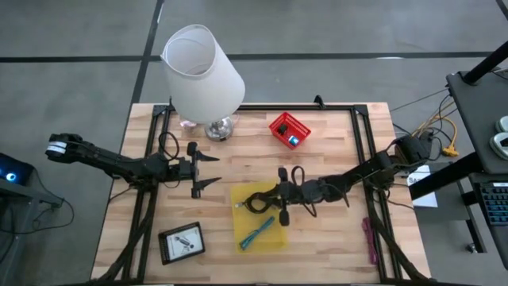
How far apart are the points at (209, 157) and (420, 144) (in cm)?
61.4
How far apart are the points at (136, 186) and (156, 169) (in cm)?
22.5
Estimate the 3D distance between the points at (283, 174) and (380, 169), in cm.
29.7
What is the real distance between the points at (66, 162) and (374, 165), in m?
0.892
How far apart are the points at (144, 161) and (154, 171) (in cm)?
4.8
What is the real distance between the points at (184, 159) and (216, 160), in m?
0.113
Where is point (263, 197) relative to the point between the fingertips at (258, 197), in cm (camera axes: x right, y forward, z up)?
1.8, -1.4, 0.3
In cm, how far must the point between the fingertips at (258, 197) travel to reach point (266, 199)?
3.3
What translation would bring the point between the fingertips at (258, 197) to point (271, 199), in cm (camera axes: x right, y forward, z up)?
4.1, -2.8, -0.2
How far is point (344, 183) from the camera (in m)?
0.769
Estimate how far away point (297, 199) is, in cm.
79.9
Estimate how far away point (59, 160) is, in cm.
73.6
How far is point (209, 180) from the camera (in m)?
0.825
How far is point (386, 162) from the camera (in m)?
0.674
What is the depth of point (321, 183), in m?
0.736
